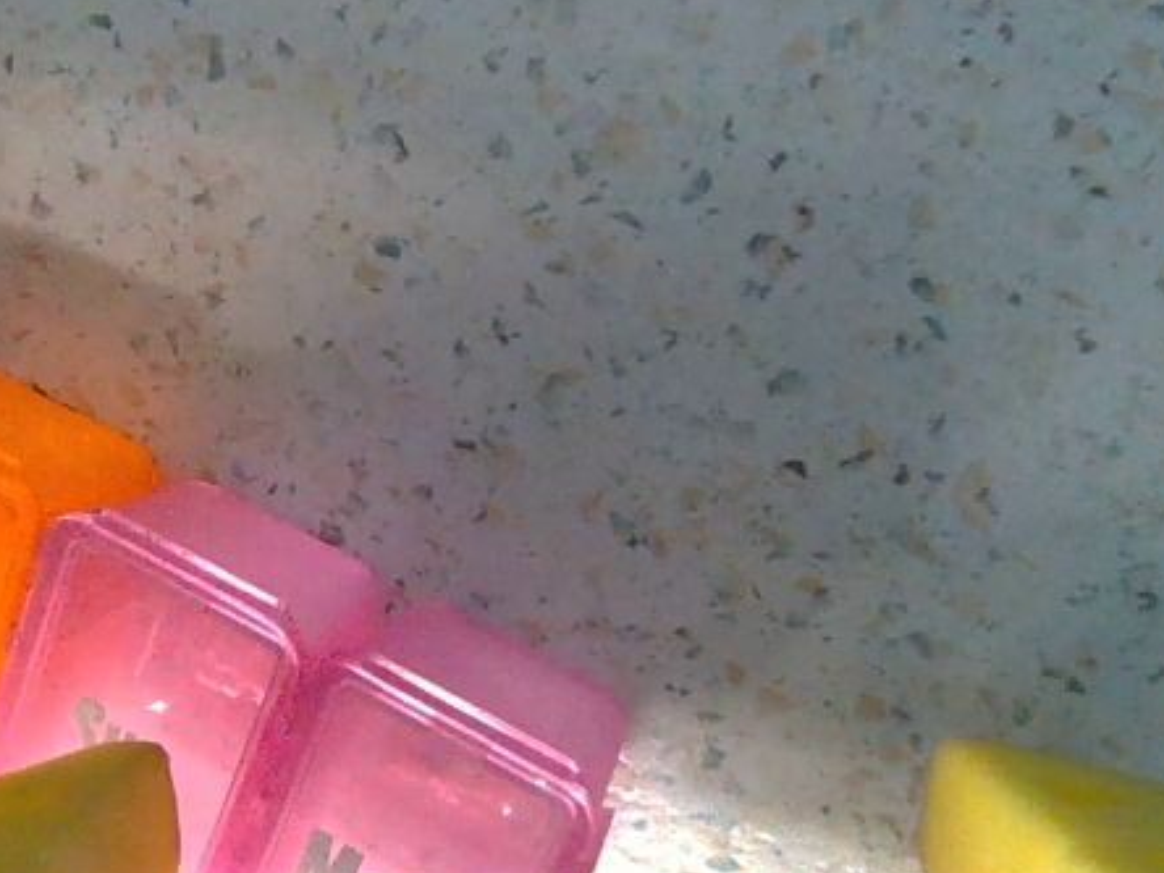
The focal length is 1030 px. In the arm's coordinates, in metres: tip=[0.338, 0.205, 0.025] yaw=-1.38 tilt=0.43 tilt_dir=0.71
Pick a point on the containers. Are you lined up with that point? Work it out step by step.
Containers: pixel (163, 690)
Spot straight below the gripper: (548, 795)
Offset right in the image ~ -0.035 m
Offset up in the image ~ 0.009 m
Image right, in the arm's axes = (cos(yaw), sin(yaw)) = (cos(-1.38), sin(-1.38)) = (0.190, -0.982)
Image up, in the arm's axes = (-sin(yaw), cos(yaw)) = (0.982, 0.190)
Move = offset right * image right + offset up * image up = -0.035 * (0.190, -0.982) + 0.009 * (0.982, 0.190) = (0.002, 0.036) m
Goal = tip + move = (0.338, 0.205) + (0.002, 0.036) = (0.340, 0.241) m
Length of the move = sqrt(0.002**2 + 0.036**2) = 0.036 m
Lined up (within 0.02 m)? 0.036 >= 0.02, so no
